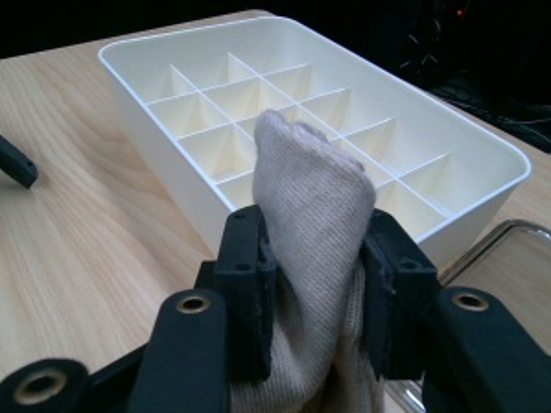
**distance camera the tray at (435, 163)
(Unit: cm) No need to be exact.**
Its depth is about 30 cm.

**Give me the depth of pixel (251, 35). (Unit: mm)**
408 mm.

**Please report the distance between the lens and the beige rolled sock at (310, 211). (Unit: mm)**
Around 84 mm.

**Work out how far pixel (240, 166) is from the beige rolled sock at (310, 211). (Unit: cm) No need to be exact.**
Roughly 25 cm in a straight line.

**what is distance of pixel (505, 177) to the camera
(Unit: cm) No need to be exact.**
It's about 28 cm away.

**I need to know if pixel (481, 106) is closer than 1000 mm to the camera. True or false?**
false

